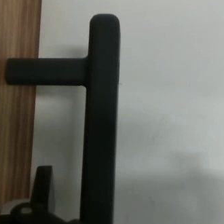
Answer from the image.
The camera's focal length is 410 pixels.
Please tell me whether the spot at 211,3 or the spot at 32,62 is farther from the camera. The spot at 211,3.
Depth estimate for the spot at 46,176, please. About 0.168 m.
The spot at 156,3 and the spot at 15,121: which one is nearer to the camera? The spot at 15,121.
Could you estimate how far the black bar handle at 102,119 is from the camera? About 0.187 m.
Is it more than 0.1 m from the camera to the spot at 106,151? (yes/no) Yes.
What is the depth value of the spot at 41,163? About 0.242 m.
